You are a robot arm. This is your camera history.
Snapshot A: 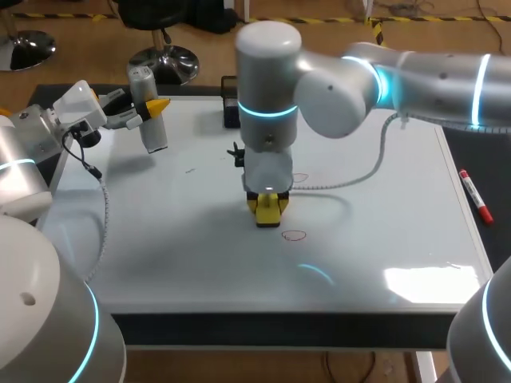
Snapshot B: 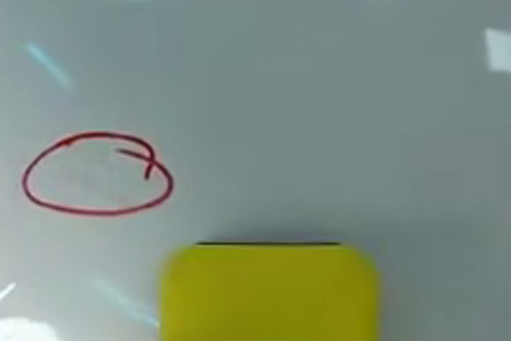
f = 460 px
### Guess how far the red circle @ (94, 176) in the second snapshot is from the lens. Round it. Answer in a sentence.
I'd say 13 cm.

